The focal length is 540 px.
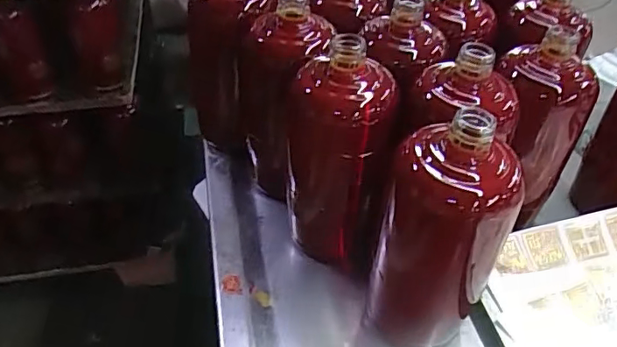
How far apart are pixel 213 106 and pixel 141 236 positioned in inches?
21.45

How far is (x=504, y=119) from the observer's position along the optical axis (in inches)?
15.33

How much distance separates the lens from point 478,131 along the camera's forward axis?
1.010 ft

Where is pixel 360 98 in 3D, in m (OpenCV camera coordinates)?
(0.036, -0.052, 0.377)

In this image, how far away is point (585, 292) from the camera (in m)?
0.452

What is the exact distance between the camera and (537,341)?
0.413 m

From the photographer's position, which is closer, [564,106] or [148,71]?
[564,106]

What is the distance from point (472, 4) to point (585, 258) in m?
0.252

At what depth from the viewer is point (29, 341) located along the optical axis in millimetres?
1134

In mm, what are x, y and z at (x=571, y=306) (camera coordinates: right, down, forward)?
(215, 109, 443)

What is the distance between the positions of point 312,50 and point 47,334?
1004mm

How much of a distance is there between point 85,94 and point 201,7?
0.495 m

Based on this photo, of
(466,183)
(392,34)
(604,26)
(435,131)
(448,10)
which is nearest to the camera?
(466,183)

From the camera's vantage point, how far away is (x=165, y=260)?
1234mm

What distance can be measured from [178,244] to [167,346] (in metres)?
0.220

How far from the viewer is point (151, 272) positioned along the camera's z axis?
4.034ft

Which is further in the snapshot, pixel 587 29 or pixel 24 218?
pixel 24 218

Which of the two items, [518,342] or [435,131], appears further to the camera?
[518,342]

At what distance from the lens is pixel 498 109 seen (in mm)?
384

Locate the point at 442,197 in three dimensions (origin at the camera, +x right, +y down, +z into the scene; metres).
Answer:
(0.080, 0.014, 0.324)

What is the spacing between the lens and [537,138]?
45.1 cm

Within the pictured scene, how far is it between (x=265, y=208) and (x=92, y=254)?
31.87 inches

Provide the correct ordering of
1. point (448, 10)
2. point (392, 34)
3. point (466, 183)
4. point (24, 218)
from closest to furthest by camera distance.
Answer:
point (466, 183)
point (392, 34)
point (448, 10)
point (24, 218)
